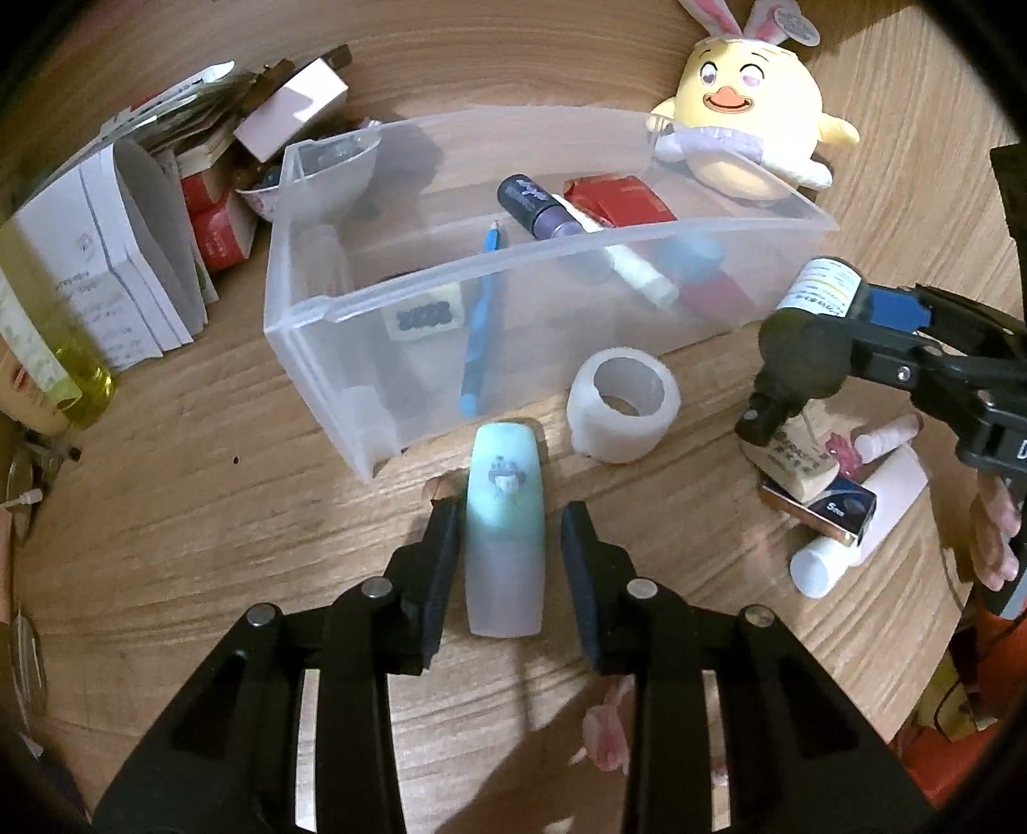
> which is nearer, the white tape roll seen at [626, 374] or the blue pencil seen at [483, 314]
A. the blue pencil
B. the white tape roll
A
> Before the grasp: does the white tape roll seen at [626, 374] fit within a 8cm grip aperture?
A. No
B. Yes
B
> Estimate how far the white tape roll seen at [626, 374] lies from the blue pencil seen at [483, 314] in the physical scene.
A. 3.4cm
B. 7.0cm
B
